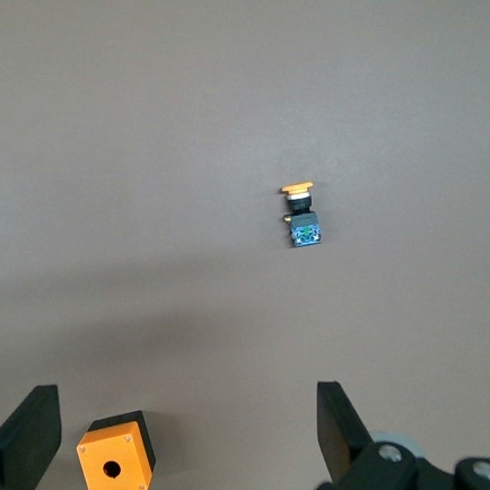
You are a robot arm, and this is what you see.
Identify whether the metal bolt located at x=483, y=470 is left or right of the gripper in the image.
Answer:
right
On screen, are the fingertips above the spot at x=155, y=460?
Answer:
yes
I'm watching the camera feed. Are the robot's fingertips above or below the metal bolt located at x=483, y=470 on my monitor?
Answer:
above
